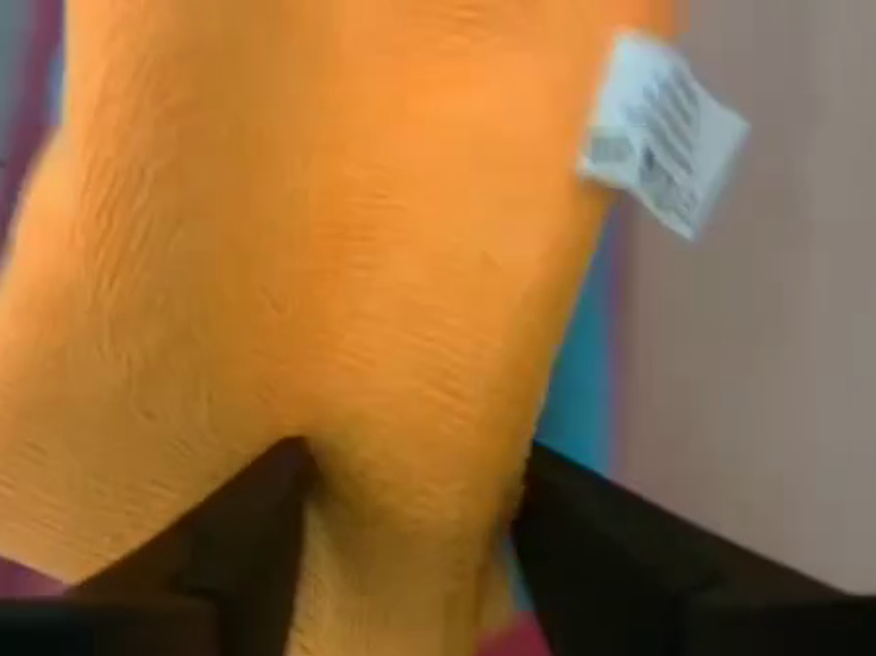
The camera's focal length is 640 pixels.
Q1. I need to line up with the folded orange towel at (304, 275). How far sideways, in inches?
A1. Left: 0.7 inches.

